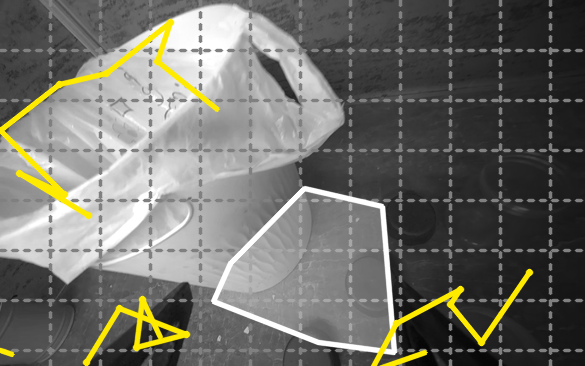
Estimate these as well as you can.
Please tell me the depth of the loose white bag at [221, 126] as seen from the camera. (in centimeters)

approx. 12.4 cm

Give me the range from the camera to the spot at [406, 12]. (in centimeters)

approx. 36.4 cm

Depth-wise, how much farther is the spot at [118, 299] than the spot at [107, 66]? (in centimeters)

approx. 17.2 cm

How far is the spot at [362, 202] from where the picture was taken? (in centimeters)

approx. 36.6 cm

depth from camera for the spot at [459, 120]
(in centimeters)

approx. 38.7 cm

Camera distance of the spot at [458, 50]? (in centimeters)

approx. 39.0 cm

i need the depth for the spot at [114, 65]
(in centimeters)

approx. 25.5 cm

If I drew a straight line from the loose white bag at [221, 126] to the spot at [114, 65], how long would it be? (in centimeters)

approx. 24.4 cm

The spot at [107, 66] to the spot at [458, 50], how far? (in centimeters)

approx. 57.3 cm

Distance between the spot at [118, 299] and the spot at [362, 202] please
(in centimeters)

approx. 52.8 cm

